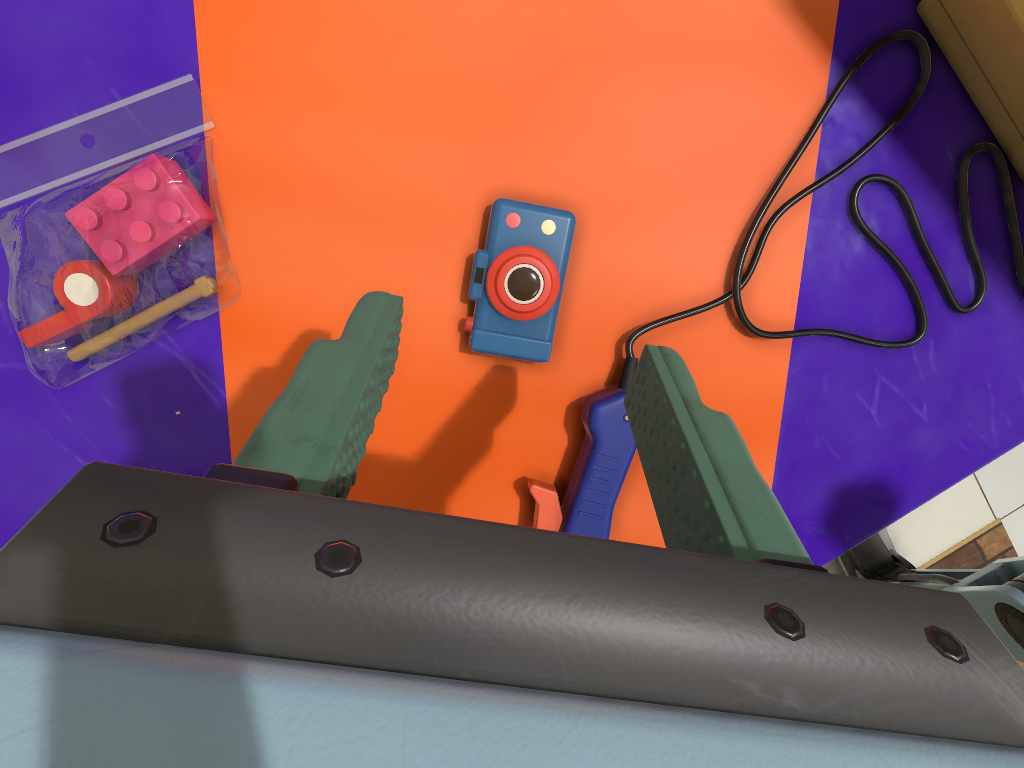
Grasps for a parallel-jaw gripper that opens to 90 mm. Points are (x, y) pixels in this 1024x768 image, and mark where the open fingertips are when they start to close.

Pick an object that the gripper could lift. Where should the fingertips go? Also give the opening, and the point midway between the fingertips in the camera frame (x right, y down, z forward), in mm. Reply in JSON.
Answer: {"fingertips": [[443, 267], [587, 295]], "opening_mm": 60, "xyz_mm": [2, -42, 226]}

